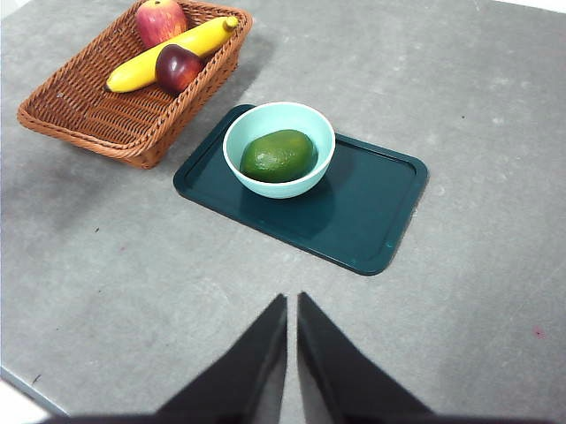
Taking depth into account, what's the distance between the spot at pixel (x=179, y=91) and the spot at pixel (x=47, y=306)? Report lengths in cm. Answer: 29.3 centimeters
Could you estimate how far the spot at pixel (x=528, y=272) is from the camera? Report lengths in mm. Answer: 383 millimeters
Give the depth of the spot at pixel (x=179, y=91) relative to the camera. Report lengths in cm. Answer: 51.6 centimeters
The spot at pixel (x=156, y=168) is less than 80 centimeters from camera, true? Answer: yes
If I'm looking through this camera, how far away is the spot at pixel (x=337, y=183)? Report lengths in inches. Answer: 18.0 inches
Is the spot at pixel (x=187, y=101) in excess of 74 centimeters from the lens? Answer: no
